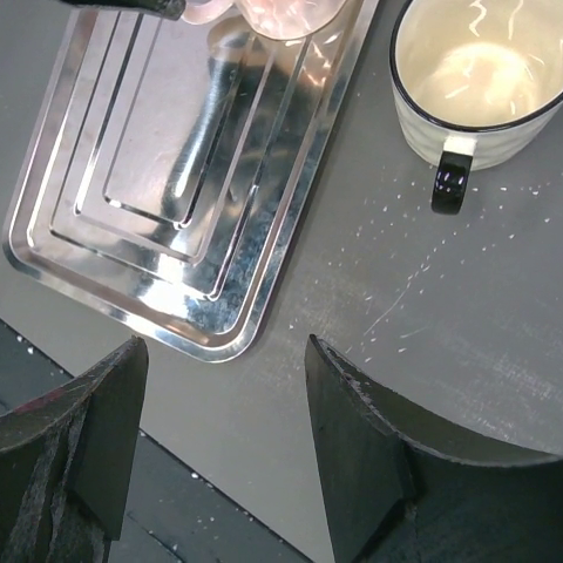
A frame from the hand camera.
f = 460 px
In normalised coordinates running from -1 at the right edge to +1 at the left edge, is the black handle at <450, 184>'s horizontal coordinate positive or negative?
negative
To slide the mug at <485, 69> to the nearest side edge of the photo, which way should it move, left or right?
right
